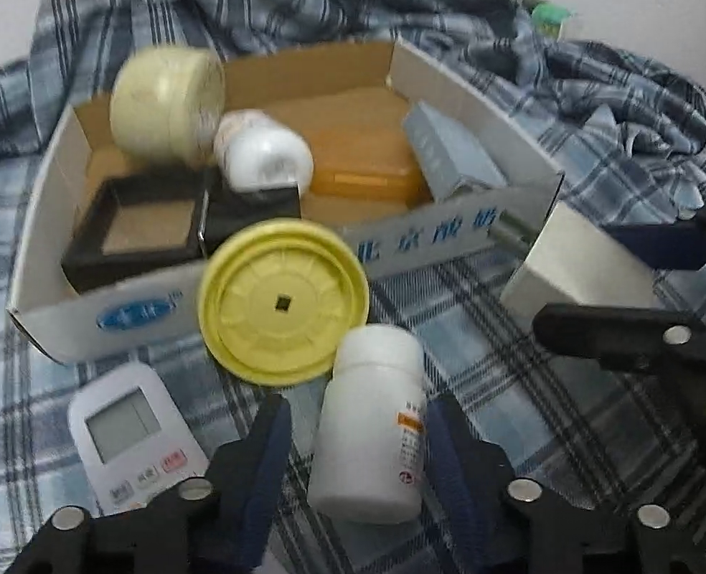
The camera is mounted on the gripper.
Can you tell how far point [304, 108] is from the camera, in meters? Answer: approximately 0.288 m
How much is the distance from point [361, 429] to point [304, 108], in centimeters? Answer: approximately 23.9 cm
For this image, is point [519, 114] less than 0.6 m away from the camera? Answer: yep
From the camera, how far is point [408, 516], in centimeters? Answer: approximately 10.9 cm
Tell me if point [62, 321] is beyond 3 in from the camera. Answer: yep
